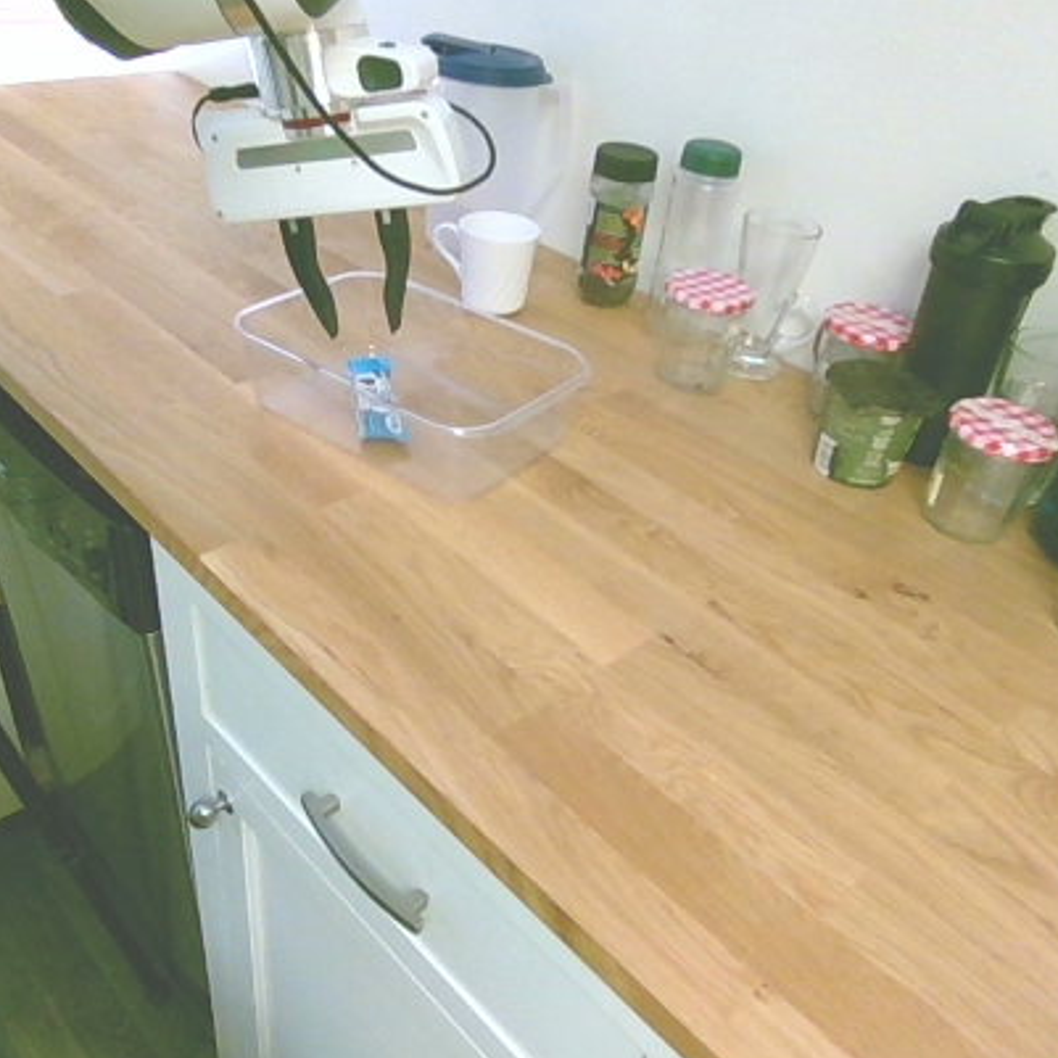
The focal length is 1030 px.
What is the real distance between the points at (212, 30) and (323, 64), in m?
0.09
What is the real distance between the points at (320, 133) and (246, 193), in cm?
7.7
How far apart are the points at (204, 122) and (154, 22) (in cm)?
14.9
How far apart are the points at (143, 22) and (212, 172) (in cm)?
15.6
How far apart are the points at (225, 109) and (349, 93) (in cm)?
11.4
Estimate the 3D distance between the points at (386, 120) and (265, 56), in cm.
9.1
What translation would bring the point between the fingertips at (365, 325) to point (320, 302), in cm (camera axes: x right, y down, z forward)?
-3.4, -1.6, -1.5
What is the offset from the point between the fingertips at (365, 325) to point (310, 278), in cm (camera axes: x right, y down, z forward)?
-4.1, -3.2, -2.4
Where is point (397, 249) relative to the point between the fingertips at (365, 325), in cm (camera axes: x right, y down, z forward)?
3.1, -4.8, -5.0
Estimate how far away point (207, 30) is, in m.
0.64
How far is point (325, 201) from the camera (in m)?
0.78
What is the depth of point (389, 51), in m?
0.71
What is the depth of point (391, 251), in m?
0.79
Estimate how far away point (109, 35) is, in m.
0.64
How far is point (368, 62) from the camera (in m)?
0.70
